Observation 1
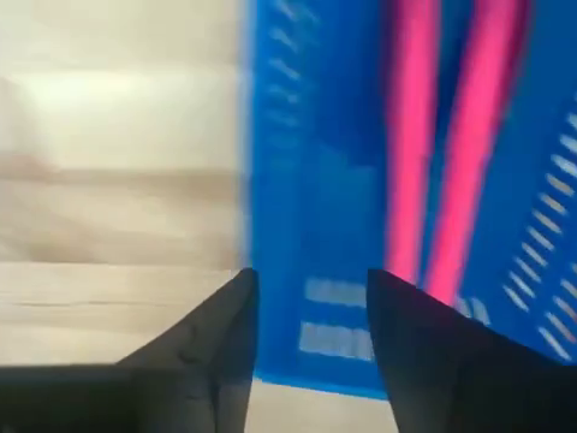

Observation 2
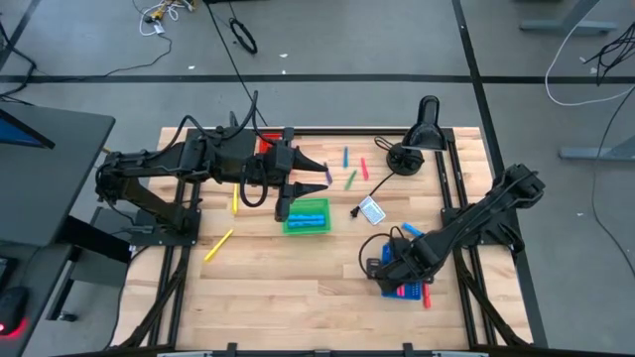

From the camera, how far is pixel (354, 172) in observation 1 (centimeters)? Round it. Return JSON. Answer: {"result_cm": 16}
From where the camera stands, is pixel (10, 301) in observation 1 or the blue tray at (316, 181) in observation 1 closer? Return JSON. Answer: {"result": "blue tray at (316, 181) in observation 1"}
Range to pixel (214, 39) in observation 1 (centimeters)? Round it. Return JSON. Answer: {"result_cm": 15}
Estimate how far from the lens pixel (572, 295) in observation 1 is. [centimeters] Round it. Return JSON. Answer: {"result_cm": 14}
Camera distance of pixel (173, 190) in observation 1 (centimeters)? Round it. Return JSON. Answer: {"result_cm": 18}
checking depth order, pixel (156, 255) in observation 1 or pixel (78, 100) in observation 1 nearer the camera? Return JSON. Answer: {"result": "pixel (78, 100) in observation 1"}
